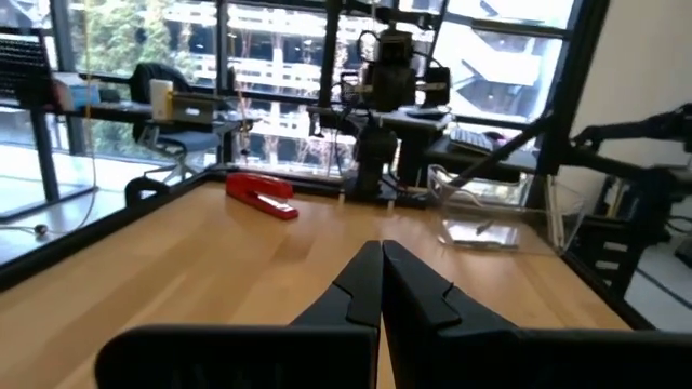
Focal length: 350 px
> How far is point [322, 106] to the closed point near [381, 251] in centimeters? Return JSON.
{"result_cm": 122.6}
> Check which of the closed point near [381, 251] and point [322, 106] is farther from the camera. Return JSON.
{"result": "point [322, 106]"}
> distance from camera to point [263, 86] in centimeters? Return JSON.
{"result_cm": 321.5}
> need distance point [108, 189] to point [263, 86]
(Unit: centimeters) Return JSON.
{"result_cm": 167.9}
